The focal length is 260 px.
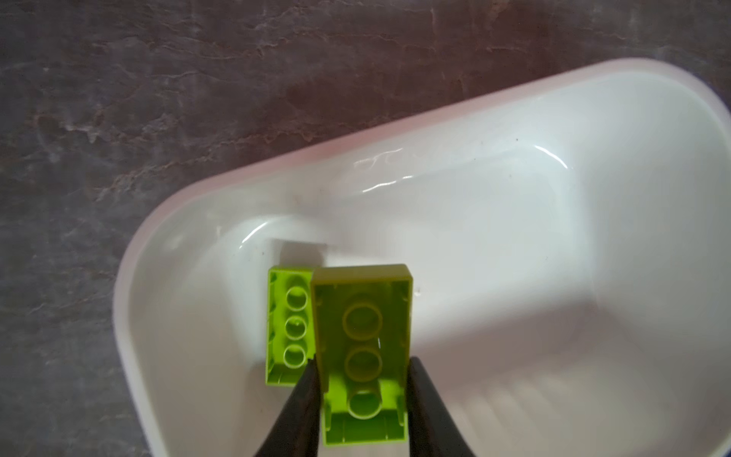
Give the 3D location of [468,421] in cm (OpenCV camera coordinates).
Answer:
(6.2, 10.6, 15.0)

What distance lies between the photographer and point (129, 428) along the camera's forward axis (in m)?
0.17

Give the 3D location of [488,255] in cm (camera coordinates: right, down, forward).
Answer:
(7.8, 1.6, 15.9)

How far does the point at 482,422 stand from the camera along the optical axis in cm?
14.7

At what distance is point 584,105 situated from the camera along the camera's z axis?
107 millimetres

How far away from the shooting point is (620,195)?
0.14 meters

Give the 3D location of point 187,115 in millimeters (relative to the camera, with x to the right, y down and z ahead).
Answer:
(-104, -61, 152)

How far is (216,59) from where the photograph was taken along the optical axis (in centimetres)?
15.0

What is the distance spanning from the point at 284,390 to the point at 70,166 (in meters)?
0.18

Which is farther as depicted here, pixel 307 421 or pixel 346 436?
pixel 346 436

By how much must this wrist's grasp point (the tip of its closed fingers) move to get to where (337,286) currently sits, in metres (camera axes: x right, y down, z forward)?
(-0.007, -0.034, -0.015)

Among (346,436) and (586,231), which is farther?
(586,231)

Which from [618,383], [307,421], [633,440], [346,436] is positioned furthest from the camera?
[618,383]

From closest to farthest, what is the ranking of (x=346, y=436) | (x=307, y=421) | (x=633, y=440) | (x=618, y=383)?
(x=307, y=421) → (x=346, y=436) → (x=633, y=440) → (x=618, y=383)

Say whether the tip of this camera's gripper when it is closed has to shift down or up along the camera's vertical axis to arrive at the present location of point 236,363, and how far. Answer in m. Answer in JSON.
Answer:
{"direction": "down", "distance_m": 0.019}

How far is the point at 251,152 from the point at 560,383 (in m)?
0.23

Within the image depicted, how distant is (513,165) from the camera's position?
154mm

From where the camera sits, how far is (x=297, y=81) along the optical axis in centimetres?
15.1

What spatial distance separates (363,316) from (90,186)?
7.28 inches

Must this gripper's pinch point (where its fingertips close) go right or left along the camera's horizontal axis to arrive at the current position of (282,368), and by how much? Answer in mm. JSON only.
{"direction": "left", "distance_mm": 46}

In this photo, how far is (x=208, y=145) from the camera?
15.3 cm

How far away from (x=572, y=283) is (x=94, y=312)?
0.30 m

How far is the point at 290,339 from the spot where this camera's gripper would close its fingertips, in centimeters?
7.0

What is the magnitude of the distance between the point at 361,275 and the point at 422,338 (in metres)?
0.10

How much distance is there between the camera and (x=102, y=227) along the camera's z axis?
0.15 meters

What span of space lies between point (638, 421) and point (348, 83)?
221 mm

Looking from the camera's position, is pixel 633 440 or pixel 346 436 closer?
pixel 346 436
